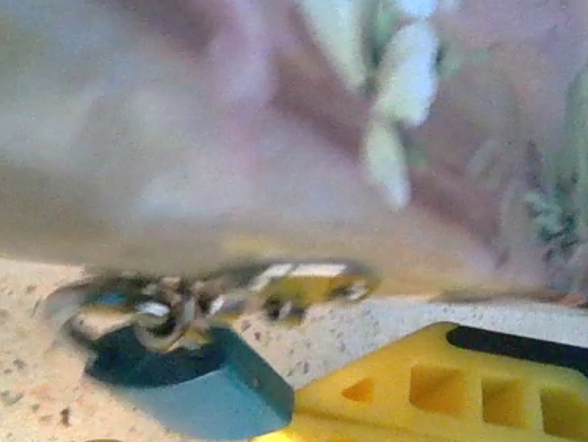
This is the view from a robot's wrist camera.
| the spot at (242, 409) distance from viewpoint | 89 mm |
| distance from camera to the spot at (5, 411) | 111 mm |
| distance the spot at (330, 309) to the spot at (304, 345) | 16 mm |
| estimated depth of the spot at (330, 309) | 194 mm |
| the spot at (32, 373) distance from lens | 116 mm |
